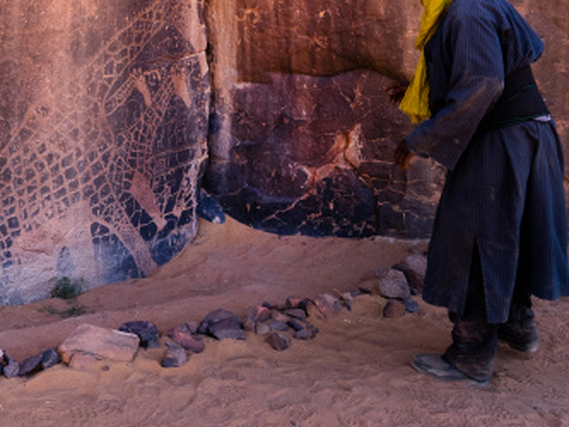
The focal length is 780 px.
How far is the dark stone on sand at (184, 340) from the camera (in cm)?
301.2
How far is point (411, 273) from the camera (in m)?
3.697
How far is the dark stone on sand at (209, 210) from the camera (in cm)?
441.4
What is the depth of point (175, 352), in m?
2.873
